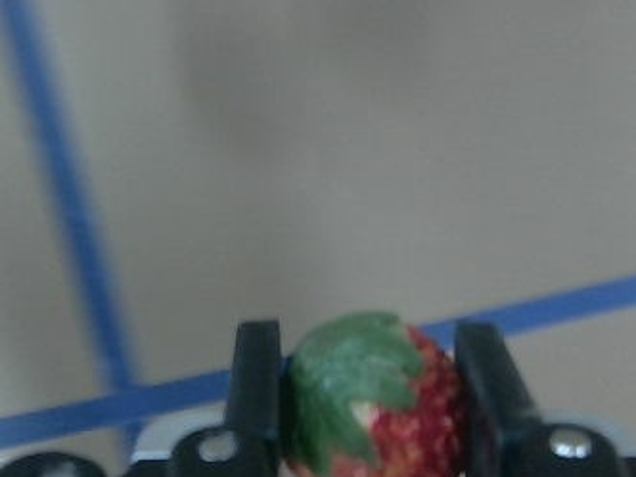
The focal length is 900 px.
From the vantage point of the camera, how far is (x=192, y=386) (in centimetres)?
25.4

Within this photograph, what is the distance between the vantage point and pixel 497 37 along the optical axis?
0.233 meters

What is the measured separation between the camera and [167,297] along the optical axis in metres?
0.244

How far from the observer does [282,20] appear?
223mm

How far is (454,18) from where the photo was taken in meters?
0.230

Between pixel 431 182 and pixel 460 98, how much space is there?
0.079 ft

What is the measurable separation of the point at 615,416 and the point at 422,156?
105 millimetres

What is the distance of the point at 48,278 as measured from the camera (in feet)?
0.776

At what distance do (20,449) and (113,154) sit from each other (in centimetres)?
8.8

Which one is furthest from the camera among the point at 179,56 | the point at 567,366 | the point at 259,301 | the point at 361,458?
the point at 567,366

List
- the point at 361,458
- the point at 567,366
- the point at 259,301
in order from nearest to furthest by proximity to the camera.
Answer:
1. the point at 361,458
2. the point at 259,301
3. the point at 567,366

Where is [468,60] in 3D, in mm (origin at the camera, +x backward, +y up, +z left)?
(-234, 47, -40)

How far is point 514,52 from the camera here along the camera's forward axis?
235mm

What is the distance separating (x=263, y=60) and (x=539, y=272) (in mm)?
100

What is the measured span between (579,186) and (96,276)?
0.441 feet

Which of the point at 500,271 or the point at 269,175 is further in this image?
the point at 500,271

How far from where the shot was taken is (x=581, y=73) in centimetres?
24.0

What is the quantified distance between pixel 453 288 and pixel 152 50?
0.106 m

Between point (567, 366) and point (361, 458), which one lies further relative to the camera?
point (567, 366)

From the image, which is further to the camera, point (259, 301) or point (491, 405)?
point (259, 301)

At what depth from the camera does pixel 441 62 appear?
23.3 centimetres

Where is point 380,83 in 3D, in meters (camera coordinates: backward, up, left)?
(-0.232, 0.041, -0.016)

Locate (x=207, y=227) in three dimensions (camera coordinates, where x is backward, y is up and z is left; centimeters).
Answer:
(-23.9, 0.3, 2.9)
